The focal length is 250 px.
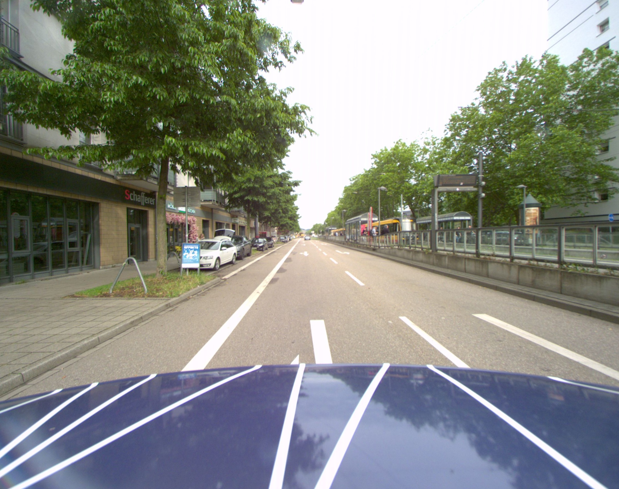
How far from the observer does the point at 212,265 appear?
36.7 ft

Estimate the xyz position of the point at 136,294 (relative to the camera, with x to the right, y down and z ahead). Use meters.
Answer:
(-4.82, 1.39, 6.76)

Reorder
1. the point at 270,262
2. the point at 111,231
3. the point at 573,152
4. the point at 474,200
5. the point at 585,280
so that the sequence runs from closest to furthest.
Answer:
the point at 585,280 → the point at 111,231 → the point at 270,262 → the point at 573,152 → the point at 474,200

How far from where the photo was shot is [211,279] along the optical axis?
1044 cm

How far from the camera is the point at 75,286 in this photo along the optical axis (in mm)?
7916

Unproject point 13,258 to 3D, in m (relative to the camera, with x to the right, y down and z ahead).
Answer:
(-9.57, 0.46, 7.74)

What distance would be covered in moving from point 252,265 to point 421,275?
9.16 m

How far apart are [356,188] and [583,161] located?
3524cm

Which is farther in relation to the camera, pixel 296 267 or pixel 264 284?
pixel 296 267

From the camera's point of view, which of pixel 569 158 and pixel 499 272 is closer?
pixel 499 272

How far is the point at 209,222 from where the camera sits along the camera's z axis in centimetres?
2348

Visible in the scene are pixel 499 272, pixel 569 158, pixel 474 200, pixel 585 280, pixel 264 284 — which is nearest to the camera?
pixel 585 280

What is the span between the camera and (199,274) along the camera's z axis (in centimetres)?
1009

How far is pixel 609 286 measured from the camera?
443 cm

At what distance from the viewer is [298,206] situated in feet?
172

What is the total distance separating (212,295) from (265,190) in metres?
14.5

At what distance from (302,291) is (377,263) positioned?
7.10 m

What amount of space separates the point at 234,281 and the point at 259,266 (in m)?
4.53

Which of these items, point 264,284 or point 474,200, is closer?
point 264,284

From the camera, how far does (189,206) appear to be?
8913mm

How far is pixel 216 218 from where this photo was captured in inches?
992

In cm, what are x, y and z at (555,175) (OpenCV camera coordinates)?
(2784, -784, 2886)

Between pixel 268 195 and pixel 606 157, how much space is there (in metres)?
38.4
